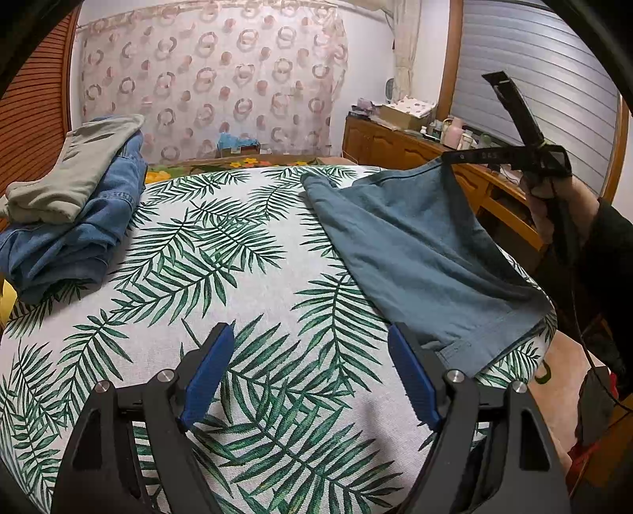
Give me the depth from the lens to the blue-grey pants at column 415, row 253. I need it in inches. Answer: 9.0 in.
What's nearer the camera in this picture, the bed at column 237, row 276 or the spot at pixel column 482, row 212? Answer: The bed at column 237, row 276 is closest.
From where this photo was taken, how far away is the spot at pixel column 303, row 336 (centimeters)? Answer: 15.6 cm or so.
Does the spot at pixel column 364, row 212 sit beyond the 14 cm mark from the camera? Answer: Yes
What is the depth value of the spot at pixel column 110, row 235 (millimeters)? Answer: I'd estimate 158 mm.
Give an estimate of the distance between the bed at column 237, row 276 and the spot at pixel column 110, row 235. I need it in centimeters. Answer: Around 12.4 cm, point to point.
